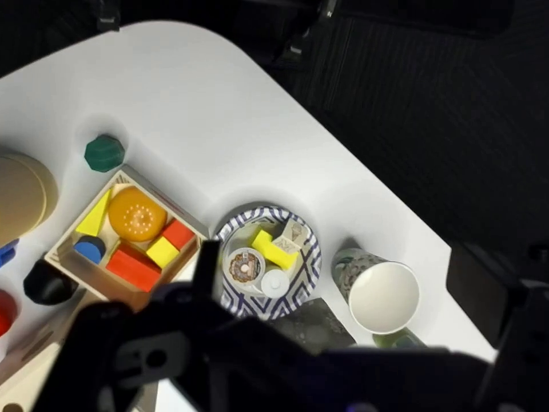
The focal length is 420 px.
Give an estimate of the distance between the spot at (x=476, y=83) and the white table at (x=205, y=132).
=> 1267 mm
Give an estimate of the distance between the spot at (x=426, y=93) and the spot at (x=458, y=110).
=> 133 mm
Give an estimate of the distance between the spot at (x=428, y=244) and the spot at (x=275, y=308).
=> 244 mm
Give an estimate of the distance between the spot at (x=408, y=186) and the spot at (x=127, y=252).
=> 1199 mm
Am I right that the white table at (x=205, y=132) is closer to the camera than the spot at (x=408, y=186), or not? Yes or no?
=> Yes
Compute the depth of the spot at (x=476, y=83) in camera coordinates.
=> 1471 mm
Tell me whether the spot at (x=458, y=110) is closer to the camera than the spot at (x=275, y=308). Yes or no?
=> No
